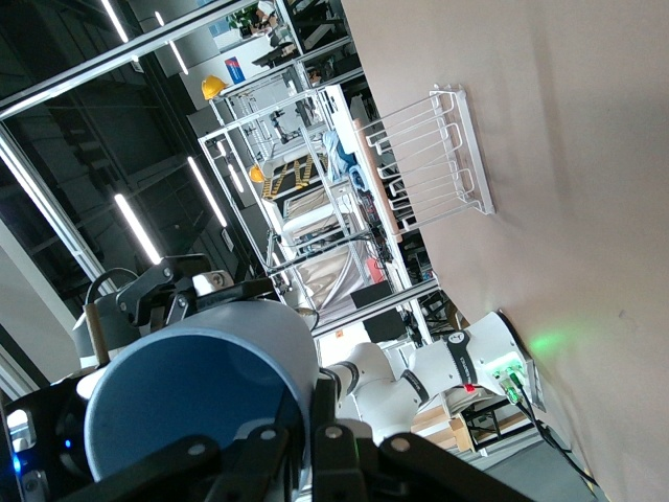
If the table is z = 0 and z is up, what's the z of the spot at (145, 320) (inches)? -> About 16.1 in.
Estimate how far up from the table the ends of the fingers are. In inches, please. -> About 12.3 in.
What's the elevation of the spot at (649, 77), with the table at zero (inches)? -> About 0.0 in.
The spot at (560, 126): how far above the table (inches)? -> About 0.0 in.
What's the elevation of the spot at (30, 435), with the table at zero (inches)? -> About 19.4 in.
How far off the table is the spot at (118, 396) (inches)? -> About 14.8 in.
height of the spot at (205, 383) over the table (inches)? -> About 14.5 in.
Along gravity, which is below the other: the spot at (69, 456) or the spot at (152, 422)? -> The spot at (152, 422).
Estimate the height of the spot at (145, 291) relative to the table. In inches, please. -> About 15.7 in.
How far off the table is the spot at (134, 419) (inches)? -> About 15.0 in.
